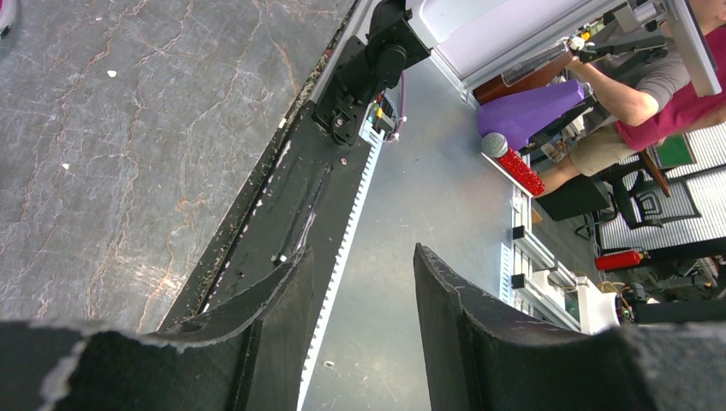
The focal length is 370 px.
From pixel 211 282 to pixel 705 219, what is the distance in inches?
174.44

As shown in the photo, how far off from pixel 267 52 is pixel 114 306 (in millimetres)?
334

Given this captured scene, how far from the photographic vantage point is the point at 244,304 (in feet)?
0.29

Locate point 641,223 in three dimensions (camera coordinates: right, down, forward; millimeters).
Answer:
(2611, 151, 3520)

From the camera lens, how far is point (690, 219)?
11.301 ft

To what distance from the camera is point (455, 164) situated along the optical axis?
0.70 m

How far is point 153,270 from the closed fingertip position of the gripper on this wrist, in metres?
0.24

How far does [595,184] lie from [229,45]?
10.514ft

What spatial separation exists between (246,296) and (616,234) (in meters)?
4.59

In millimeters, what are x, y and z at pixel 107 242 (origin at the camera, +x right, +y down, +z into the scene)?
(-207, 28, 290)

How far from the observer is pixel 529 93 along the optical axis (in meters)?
0.77

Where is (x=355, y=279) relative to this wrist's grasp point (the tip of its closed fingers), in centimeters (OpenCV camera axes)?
(-1.4, 6.9, 30.0)

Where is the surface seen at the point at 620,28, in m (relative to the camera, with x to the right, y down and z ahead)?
(0.586, -0.417, 0.857)

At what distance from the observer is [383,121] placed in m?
0.58

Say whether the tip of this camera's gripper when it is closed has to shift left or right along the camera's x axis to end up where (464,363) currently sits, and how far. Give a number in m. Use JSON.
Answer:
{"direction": "right", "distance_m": 0.021}

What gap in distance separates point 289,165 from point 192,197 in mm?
121

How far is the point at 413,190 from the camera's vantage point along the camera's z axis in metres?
0.58

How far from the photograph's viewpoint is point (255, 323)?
75mm

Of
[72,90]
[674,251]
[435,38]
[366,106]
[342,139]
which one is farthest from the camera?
[674,251]

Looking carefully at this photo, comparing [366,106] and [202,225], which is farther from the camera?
[366,106]

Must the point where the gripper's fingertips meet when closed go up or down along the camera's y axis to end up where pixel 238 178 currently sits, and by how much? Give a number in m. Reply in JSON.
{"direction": "up", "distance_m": 0.048}

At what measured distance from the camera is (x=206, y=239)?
345mm

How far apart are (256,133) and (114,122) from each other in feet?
0.45

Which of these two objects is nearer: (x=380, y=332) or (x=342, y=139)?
(x=380, y=332)

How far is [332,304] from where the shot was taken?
0.42 metres

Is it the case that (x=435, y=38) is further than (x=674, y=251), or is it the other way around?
(x=674, y=251)

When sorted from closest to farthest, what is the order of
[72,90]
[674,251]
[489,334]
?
[489,334] → [72,90] → [674,251]
